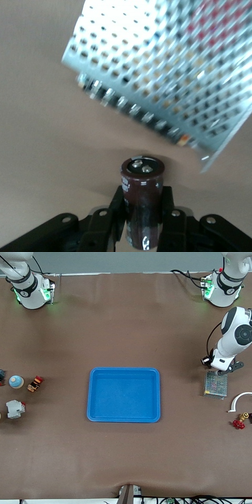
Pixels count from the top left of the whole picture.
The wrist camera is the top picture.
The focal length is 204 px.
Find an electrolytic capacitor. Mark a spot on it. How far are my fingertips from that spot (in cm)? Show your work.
Where the fingertips would meet: pixel (144, 205), depth ≈ 16.4 cm
Electrolytic capacitor: pixel (142, 202), depth ≈ 13.4 cm
Ahead = object depth − fingertip depth = 13.4 − 16.4 = -3.0 cm
Right of the fingertips ≈ 0.0 cm
Down from the fingertips ≈ -1.3 cm
Total distance = √(ahead² + right² + down²) = √((-3.0)² + 0.0² + (-1.3)²) = 3.3 cm
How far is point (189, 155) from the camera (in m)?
0.155
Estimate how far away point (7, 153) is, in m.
0.163
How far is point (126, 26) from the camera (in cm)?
11.1
